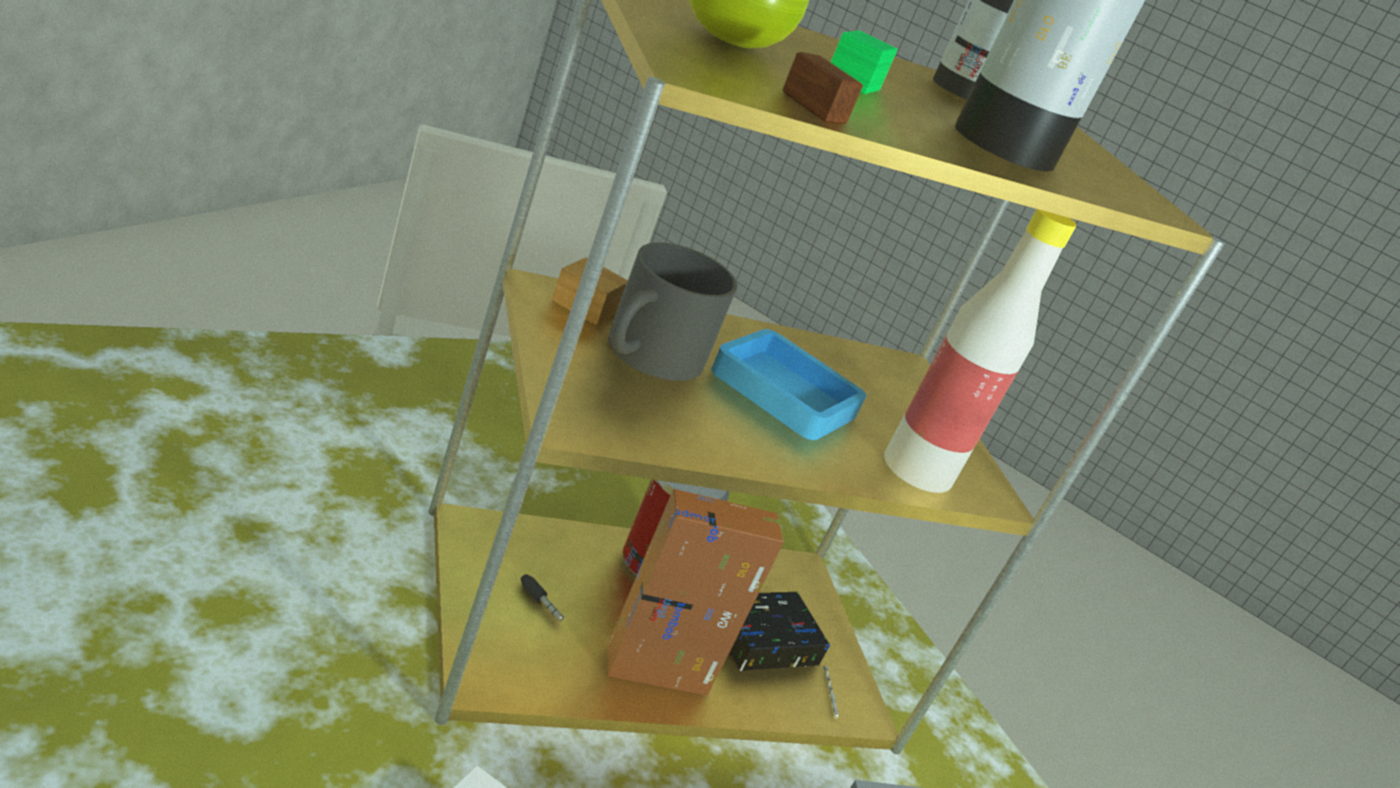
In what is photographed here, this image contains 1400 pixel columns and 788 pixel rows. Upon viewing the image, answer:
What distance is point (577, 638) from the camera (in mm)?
1016

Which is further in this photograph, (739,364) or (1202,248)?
(739,364)

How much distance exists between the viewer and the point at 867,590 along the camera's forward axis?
1.248m

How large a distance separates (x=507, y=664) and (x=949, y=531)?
2.229 meters

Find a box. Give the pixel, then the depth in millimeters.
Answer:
[779,634], 1070 millimeters

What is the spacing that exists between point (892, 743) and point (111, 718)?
0.642m

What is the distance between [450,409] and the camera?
1.260 m

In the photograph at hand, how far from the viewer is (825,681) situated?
1082 millimetres

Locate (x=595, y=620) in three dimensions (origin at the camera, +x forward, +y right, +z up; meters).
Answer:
(1.043, -0.095, -0.205)

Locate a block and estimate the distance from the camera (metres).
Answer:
(602, 296), 0.933 metres

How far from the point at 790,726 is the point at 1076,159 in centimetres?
53.3

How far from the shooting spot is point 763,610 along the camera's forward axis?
109.1 centimetres

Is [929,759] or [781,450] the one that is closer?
[781,450]

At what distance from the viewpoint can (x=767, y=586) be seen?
1.172m

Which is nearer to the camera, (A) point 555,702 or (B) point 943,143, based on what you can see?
(B) point 943,143

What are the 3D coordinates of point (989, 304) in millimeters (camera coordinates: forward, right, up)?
(842, 211, 65)

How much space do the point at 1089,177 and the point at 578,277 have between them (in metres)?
0.398

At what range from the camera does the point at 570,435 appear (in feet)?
2.627

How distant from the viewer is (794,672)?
1.078 m
